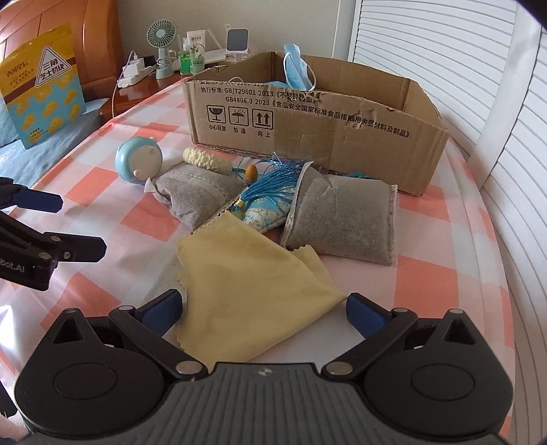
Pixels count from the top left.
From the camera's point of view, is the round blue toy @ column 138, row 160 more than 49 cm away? no
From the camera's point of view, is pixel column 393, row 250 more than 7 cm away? yes
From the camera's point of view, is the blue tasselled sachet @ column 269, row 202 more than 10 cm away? yes
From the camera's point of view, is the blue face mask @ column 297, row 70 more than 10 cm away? yes
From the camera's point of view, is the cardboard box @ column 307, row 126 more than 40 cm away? no
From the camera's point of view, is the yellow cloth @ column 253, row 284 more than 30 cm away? no
